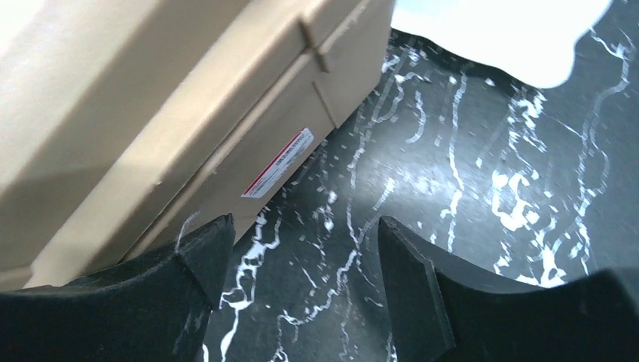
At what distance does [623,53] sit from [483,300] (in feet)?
0.916

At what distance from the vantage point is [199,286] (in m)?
0.110

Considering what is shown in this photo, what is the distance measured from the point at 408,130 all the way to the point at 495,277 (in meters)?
0.186

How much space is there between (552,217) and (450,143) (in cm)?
8.8

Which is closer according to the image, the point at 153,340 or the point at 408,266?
the point at 153,340

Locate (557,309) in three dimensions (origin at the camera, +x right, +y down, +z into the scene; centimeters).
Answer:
(3.2, 1.7, 4.4)

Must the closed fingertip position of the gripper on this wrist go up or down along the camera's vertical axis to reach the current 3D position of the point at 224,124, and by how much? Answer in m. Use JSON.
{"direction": "up", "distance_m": 0.037}

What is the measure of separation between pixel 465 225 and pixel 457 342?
0.190m

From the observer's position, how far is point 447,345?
7.2cm

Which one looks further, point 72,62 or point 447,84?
point 447,84

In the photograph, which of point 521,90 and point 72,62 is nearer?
point 72,62

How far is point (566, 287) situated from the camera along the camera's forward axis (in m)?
0.042

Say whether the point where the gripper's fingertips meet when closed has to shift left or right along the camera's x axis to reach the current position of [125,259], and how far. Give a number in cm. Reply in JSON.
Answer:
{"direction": "left", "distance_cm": 6.6}

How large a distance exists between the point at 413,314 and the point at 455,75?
208mm

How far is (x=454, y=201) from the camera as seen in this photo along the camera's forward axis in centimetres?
24.3

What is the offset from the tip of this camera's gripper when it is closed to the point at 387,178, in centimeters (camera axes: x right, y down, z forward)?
(6.0, -2.2, 10.2)

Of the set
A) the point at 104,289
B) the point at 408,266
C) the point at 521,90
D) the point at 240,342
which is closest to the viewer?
the point at 104,289

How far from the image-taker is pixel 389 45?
0.258 meters

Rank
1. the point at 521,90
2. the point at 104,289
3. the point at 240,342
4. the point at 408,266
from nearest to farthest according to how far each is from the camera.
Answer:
the point at 104,289, the point at 408,266, the point at 521,90, the point at 240,342

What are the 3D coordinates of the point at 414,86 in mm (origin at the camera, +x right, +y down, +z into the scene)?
(73, -76, 253)

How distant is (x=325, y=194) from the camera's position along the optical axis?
25.9 cm

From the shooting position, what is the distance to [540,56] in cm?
23.5

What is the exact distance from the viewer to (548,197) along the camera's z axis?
0.764ft

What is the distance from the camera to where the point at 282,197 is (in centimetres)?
26.4

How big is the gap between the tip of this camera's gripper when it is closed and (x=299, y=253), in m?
0.117

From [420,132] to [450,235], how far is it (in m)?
0.081

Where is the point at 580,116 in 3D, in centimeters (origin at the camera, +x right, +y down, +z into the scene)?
(18.7, -4.9, 23.2)
